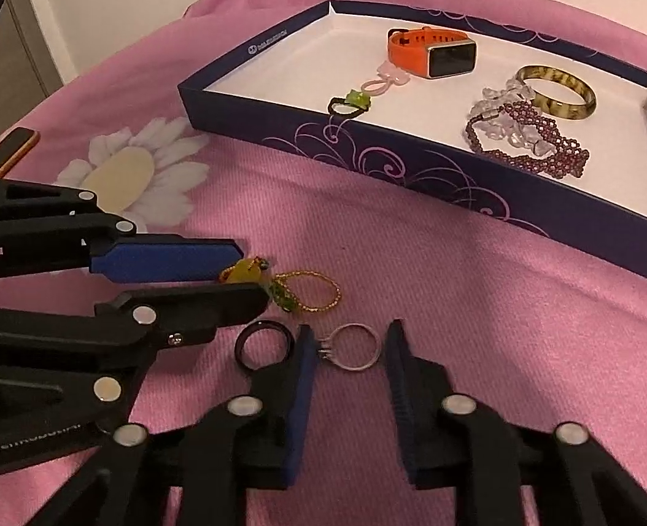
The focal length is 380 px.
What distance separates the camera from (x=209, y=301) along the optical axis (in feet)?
0.40

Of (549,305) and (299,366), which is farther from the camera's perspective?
(549,305)

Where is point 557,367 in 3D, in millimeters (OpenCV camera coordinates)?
(82, 39, 111)

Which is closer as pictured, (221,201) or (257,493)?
(257,493)

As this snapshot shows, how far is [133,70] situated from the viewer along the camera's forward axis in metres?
0.33

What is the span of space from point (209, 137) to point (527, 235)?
189 mm

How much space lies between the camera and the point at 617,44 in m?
0.22

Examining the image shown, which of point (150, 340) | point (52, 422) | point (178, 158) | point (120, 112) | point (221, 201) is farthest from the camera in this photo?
point (120, 112)

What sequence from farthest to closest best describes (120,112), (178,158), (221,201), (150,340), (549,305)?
(120,112), (178,158), (221,201), (549,305), (150,340)

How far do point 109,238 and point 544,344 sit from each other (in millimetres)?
164

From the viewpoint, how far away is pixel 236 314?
0.429 ft

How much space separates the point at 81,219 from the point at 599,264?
211 mm

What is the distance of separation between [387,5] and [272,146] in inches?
7.43

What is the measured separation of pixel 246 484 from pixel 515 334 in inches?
4.08

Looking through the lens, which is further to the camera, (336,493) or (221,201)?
(221,201)

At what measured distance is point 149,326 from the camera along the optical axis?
3.84 inches

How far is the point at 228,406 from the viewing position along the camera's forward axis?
3.18 inches

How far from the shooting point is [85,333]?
0.08 m

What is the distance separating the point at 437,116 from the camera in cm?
20.3

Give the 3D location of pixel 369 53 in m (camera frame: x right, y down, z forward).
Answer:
(0.034, -0.164, 0.261)

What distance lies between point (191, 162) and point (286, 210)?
0.253 ft

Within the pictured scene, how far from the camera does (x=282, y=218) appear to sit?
0.17 meters

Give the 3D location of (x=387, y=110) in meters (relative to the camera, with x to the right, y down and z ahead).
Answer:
(0.038, -0.091, 0.210)
